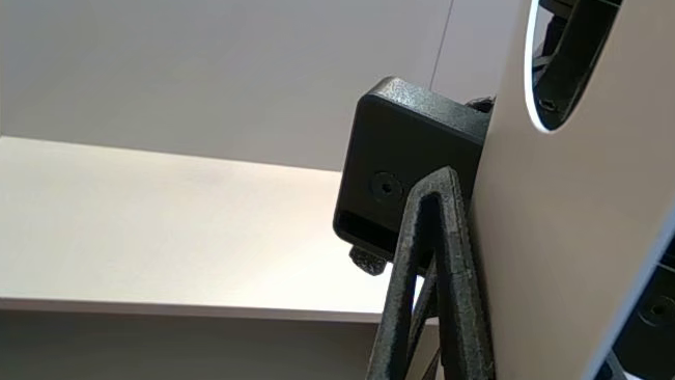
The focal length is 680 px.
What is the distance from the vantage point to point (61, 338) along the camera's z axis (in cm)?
121.9

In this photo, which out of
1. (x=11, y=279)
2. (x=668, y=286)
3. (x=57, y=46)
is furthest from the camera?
(x=57, y=46)

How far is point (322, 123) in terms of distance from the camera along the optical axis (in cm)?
120.7

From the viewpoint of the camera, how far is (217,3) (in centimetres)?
108.5

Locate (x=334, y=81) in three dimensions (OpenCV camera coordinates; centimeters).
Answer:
(-0.3, -18.5, 117.5)

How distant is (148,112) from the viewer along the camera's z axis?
3.781 feet

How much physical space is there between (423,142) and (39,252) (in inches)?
32.36

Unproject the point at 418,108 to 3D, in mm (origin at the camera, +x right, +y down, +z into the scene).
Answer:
(23, -23, 191)

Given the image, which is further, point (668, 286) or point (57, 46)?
point (57, 46)

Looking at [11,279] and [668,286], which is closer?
[668,286]

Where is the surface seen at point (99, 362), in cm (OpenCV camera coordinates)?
(-40.9, 30.0, 119.3)

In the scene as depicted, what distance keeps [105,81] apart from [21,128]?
15.5cm

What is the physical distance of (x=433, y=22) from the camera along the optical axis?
115.2cm

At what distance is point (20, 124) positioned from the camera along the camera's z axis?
1.13 m

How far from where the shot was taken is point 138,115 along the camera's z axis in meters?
1.15

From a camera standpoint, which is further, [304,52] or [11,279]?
[304,52]

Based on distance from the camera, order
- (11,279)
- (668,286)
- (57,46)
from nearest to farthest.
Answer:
(668,286) → (11,279) → (57,46)

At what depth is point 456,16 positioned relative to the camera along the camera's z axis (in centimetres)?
115.3

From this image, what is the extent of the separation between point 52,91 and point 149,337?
0.47 meters

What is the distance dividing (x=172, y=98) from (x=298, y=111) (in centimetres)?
20.7

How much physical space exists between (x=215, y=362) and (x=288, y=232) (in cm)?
34.2

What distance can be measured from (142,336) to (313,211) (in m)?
0.41

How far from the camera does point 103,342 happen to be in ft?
4.07
